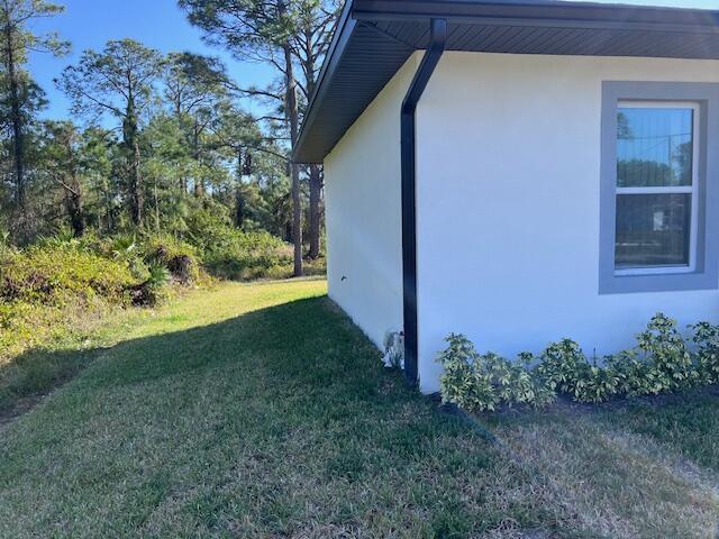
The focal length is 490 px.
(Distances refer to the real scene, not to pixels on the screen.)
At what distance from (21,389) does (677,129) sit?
278 inches

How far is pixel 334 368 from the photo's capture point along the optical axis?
491cm

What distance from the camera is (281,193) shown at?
29203 mm

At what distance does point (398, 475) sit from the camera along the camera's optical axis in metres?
2.79

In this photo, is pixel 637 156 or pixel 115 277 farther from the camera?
pixel 115 277

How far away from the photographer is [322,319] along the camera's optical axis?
782 cm

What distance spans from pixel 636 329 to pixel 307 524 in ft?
11.1

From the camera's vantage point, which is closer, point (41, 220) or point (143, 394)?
point (143, 394)

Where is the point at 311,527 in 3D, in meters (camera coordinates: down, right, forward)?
(1.27, -0.24, 2.40)

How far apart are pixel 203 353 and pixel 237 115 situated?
62.3ft

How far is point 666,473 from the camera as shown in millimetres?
2707

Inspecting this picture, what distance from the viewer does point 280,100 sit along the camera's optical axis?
71.4ft

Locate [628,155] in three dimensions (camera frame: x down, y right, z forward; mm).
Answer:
(-1003, 2367, 4277)

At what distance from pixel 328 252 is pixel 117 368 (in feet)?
18.5

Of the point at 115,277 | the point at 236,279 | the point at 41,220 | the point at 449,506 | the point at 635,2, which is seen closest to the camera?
the point at 449,506

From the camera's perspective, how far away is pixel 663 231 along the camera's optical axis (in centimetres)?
439

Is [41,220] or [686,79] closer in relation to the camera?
[686,79]

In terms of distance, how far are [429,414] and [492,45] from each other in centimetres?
284

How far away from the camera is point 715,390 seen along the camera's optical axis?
3.91 m

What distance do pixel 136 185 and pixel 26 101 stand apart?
5.76 metres

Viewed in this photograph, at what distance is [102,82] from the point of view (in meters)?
23.2

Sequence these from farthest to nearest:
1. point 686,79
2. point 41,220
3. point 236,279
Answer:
1. point 41,220
2. point 236,279
3. point 686,79

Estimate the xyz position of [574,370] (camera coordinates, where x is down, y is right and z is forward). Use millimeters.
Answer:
(786, 1682, 3801)
